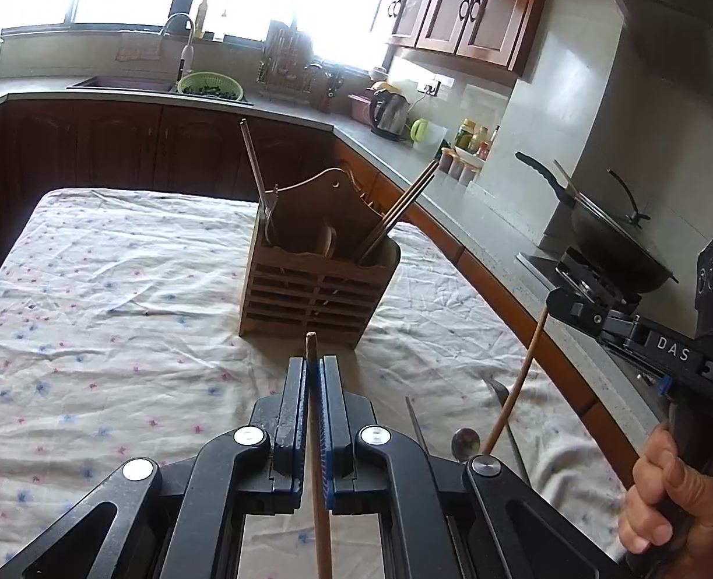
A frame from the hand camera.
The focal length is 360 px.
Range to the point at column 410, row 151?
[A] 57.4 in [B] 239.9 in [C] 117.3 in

A

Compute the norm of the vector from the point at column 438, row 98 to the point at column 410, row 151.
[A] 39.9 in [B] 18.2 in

B

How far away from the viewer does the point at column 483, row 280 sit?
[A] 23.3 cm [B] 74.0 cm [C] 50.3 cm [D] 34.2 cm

B

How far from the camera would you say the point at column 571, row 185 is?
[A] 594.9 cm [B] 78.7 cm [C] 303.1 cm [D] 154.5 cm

B

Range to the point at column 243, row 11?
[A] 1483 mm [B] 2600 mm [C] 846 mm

A

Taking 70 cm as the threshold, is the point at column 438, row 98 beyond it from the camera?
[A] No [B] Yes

B

